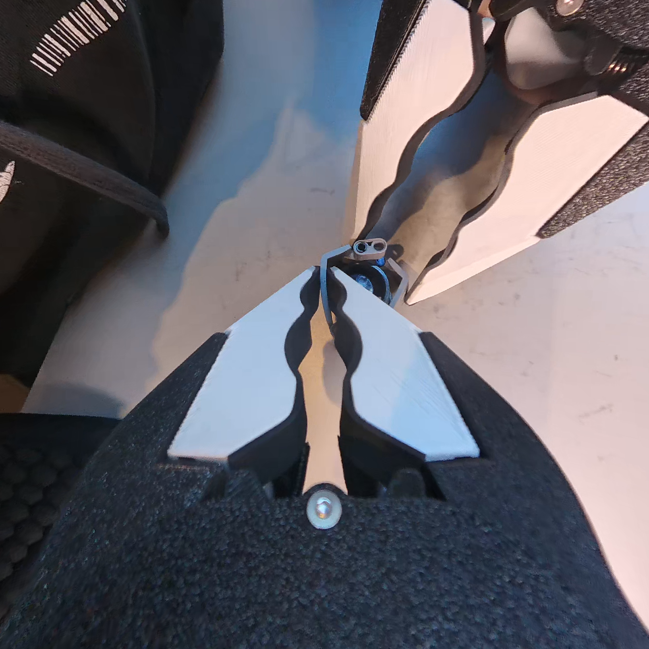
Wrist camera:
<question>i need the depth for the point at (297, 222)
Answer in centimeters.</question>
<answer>18.9 cm</answer>
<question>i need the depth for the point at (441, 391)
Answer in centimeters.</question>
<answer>7.8 cm</answer>
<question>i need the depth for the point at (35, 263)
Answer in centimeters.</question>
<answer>18.4 cm</answer>
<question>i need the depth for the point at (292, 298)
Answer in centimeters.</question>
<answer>11.1 cm</answer>
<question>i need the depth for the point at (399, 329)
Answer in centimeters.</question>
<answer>9.7 cm</answer>
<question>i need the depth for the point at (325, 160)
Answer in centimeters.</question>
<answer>18.5 cm</answer>
